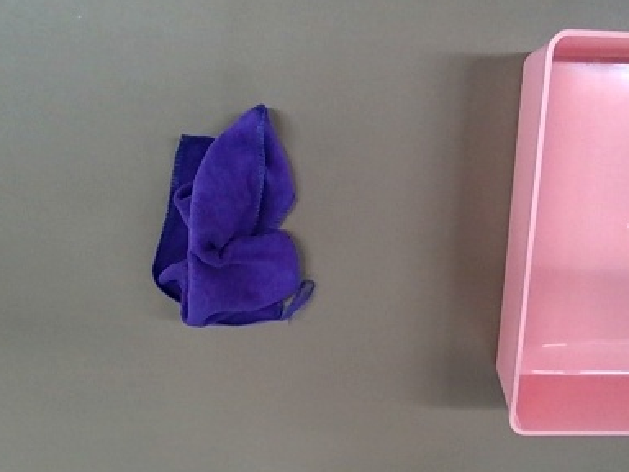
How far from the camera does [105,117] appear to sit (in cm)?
57.9

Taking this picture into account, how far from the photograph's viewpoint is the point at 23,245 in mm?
610

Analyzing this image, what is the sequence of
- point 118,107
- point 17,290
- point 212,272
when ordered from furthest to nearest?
1. point 17,290
2. point 118,107
3. point 212,272

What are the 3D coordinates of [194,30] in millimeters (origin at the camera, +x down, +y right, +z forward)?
(-171, -100, 558)

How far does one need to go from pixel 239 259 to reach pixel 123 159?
0.459ft

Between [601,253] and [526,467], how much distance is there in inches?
9.41

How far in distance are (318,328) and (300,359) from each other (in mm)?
37

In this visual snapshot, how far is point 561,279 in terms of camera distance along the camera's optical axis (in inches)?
22.89

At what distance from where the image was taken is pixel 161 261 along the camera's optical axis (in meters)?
0.60

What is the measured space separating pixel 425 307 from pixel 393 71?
0.22 meters

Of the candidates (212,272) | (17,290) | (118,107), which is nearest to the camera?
(212,272)

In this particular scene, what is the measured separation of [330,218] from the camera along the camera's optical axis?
0.59 m

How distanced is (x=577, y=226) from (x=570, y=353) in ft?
0.41

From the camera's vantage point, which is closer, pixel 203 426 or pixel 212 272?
pixel 212 272

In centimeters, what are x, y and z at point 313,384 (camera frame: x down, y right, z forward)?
(14.8, -0.1, 62.4)

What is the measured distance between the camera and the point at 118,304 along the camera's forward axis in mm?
618

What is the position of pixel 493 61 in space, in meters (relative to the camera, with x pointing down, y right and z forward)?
(-0.149, 0.154, 0.547)

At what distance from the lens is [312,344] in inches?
24.21

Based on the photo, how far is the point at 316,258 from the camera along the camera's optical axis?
59.6cm

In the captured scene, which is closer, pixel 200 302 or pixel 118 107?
pixel 200 302

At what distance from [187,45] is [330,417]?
37.1 centimetres

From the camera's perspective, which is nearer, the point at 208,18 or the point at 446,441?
the point at 208,18

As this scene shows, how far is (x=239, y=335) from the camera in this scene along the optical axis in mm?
617
